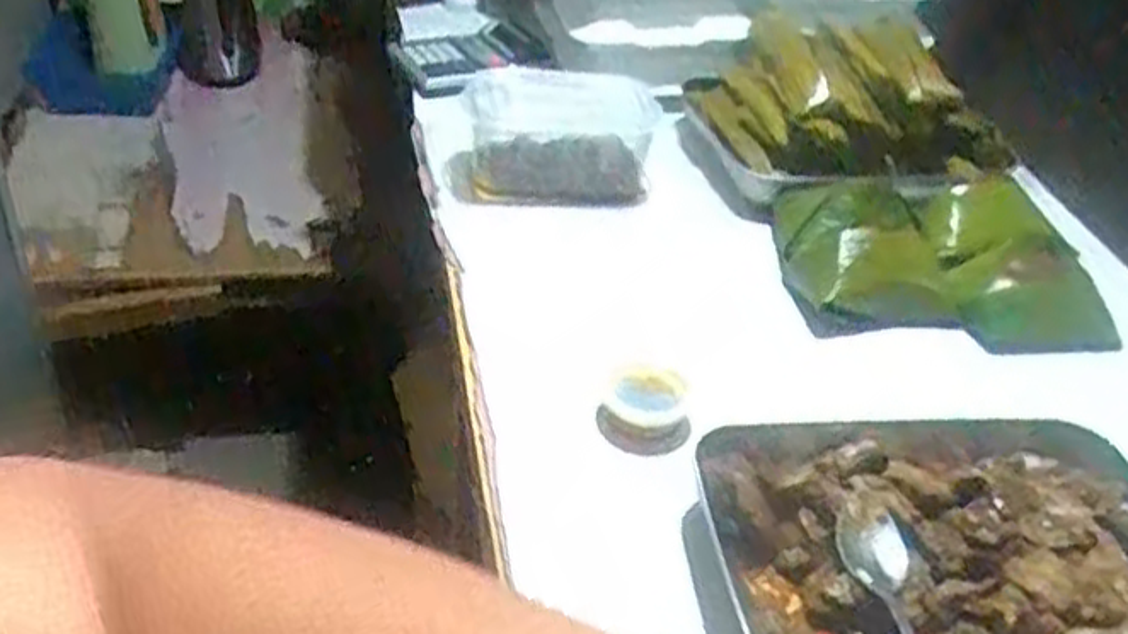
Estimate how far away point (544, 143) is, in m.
0.87
